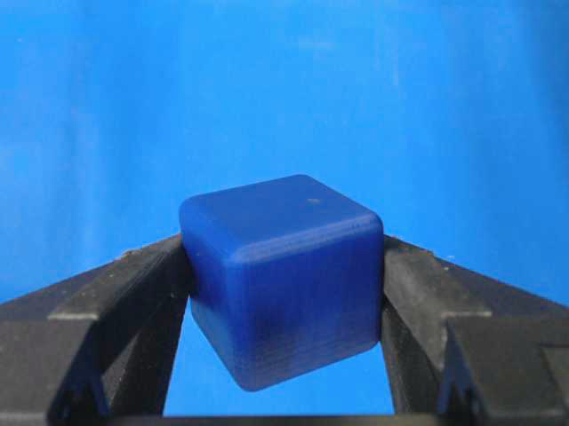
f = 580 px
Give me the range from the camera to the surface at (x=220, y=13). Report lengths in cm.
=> 46.9 cm
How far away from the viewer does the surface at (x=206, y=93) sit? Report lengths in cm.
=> 44.1 cm
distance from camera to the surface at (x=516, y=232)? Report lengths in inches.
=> 16.7 in
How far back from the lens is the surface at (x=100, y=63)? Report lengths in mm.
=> 441 mm
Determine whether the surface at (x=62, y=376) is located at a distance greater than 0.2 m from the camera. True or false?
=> False
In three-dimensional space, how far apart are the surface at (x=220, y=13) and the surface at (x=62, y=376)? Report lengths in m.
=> 0.434 m
